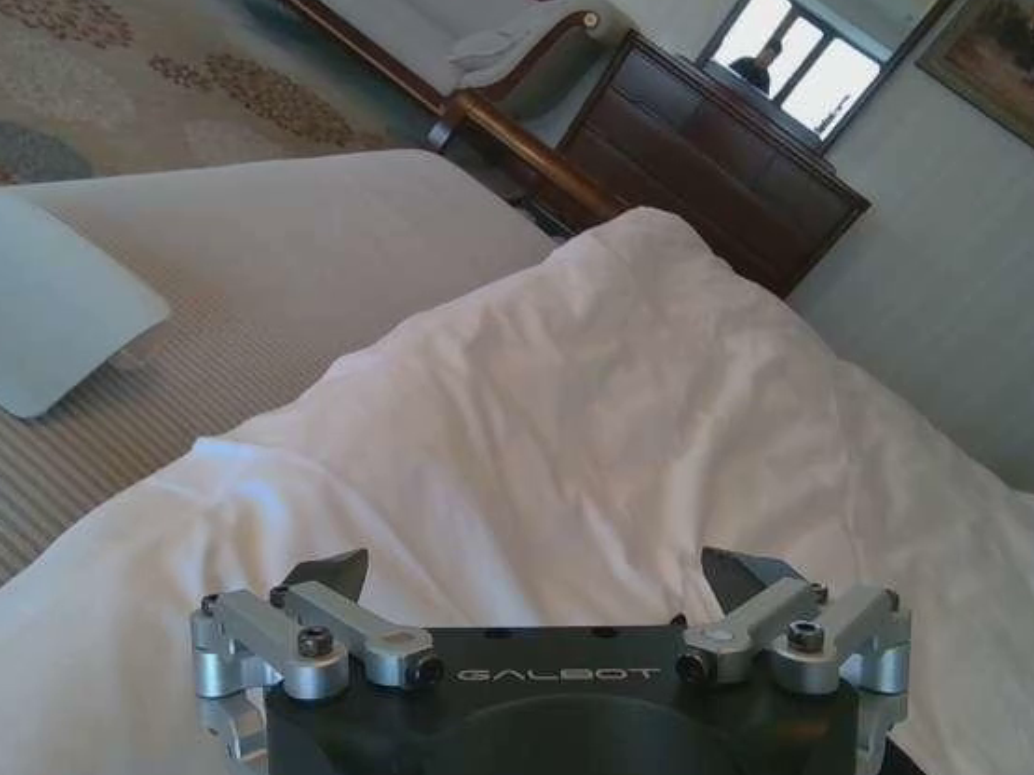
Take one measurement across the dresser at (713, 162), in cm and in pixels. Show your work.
True size: about 109.0 cm
Edge pixels: (595, 89), (835, 239)
Size in the image = sqrt((835 - 595)^2 + (239 - 89)^2) = 283 px
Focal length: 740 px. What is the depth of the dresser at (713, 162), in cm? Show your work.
Distance from the camera = focal length * true size / size in the image = 740 * 109.0 / 283 = 285.0 cm
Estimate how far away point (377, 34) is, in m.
2.852
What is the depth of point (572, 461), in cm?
58.9
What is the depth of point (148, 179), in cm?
89.9
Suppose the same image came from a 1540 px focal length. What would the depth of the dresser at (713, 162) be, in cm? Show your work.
Distance from the camera = focal length * true size / size in the image = 1540 * 109.0 / 283 = 593.1 cm
